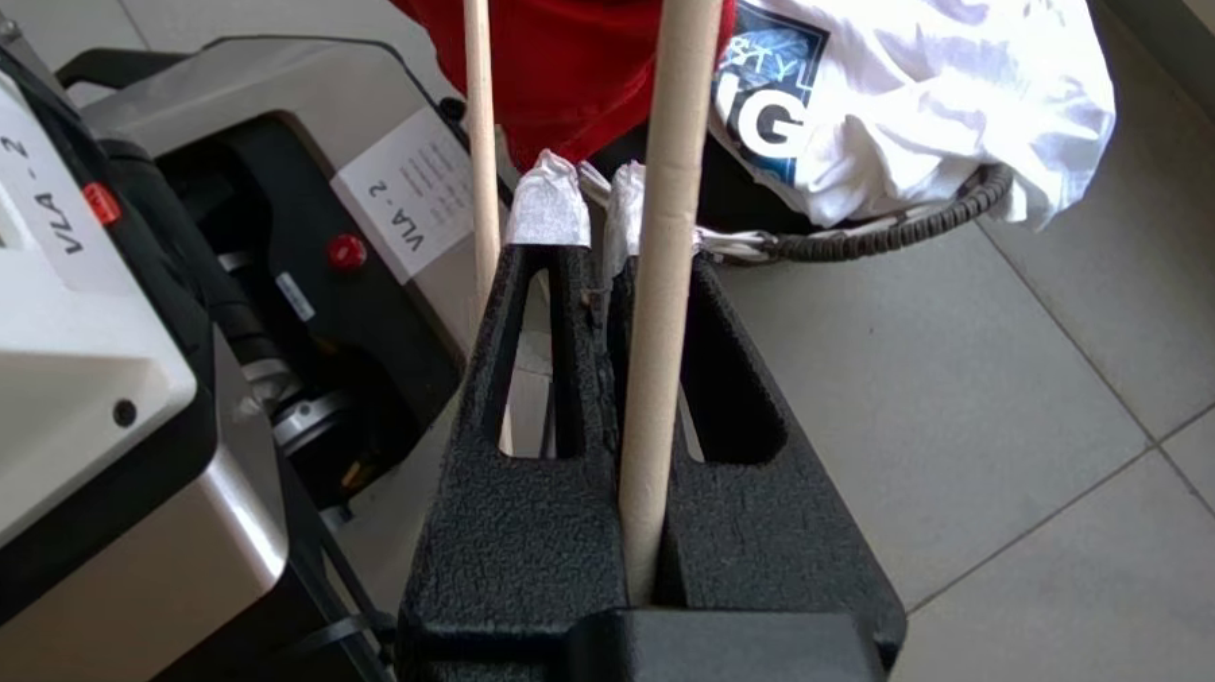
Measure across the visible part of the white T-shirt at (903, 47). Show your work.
Actual size: about 21.5 cm
Edges: (736, 32), (1104, 67)
Apparent size = sqrt((1104 - 736)^2 + (67 - 32)^2) = 370 px
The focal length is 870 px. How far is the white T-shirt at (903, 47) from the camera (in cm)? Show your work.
Distance from the camera = focal length * actual size / apparent size = 870 * 21.5 / 370 = 50.6 cm
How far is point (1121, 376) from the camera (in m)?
0.812
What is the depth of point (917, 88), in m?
0.524
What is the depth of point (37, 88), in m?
0.408
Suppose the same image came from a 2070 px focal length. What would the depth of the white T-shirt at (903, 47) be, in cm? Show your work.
Distance from the camera = focal length * actual size / apparent size = 2070 * 21.5 / 370 = 120.3 cm
